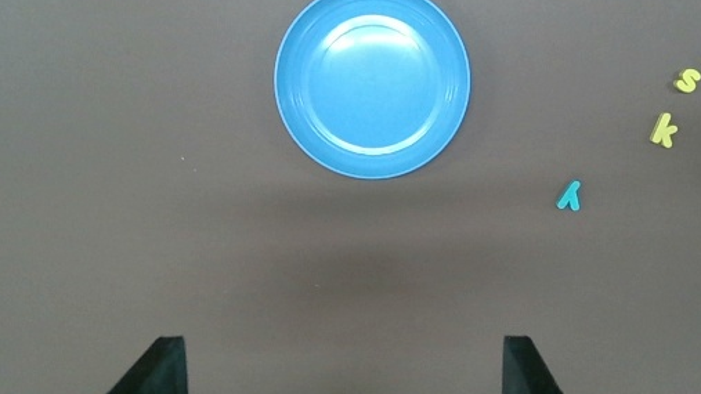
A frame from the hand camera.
> To line the hand up with the blue plate @ column 371, row 67, how far left or right, and how far up or down? A rough figure will do.
0 mm to the right and 109 mm up
